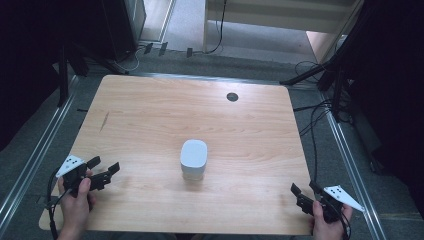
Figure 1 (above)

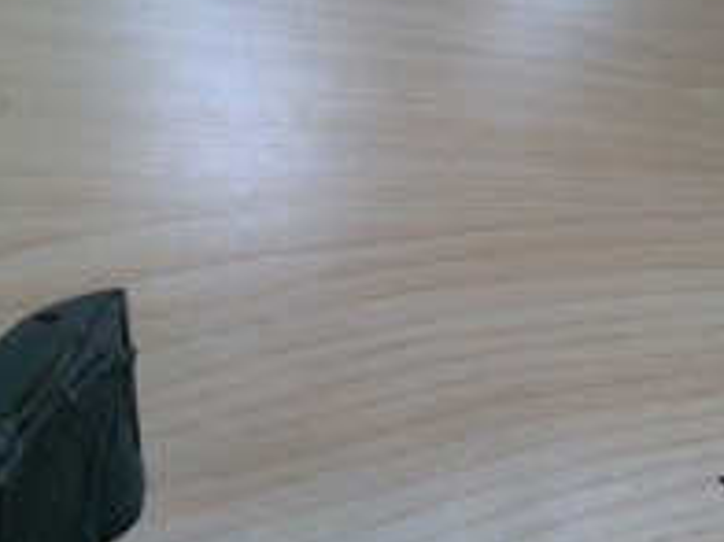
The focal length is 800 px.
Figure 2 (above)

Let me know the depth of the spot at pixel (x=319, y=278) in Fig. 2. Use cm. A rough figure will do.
16
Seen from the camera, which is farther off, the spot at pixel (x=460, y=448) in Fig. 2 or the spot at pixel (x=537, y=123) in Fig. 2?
spot at pixel (x=537, y=123) in Fig. 2
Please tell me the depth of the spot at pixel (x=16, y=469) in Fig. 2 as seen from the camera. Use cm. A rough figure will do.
6
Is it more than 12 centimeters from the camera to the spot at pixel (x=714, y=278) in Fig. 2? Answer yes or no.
Yes
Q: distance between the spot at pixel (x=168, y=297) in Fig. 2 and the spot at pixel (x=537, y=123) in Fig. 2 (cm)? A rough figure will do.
13
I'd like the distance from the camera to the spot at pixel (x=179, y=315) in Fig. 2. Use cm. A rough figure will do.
15
